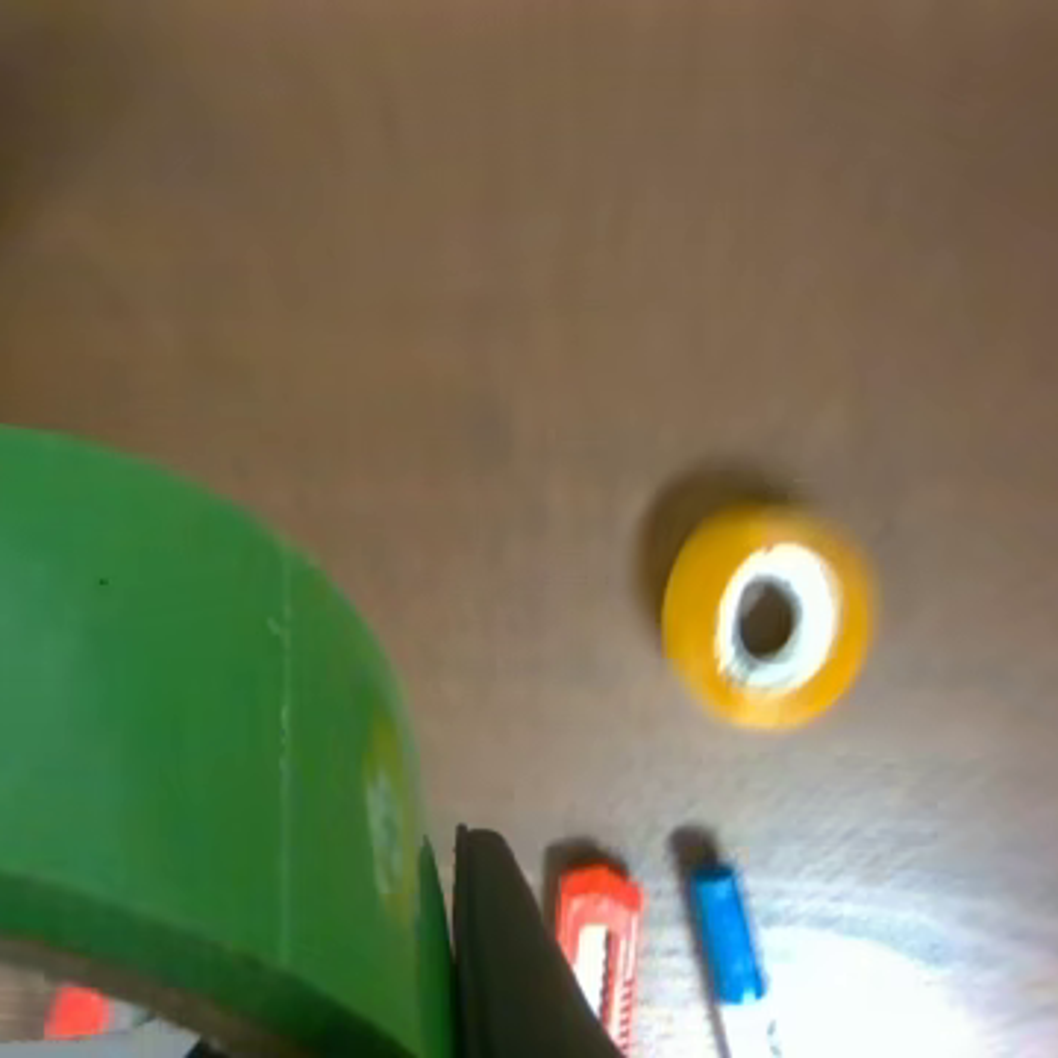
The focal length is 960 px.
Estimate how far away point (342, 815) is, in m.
0.071
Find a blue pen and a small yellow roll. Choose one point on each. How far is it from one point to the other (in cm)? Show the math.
Blue pen: pixel (724, 924), depth ≈ 26.9 cm
Small yellow roll: pixel (768, 601), depth ≈ 27.0 cm
Gap in the image plane ≈ 9.2 cm
Depth gap = 27.0 − 26.9 = 0.1 cm
Total distance = √(gap in the image plane² + depth gap²) = √(9.2² + 0.1²) = 9.2 cm
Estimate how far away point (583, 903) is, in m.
0.271
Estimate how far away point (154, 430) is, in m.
0.269
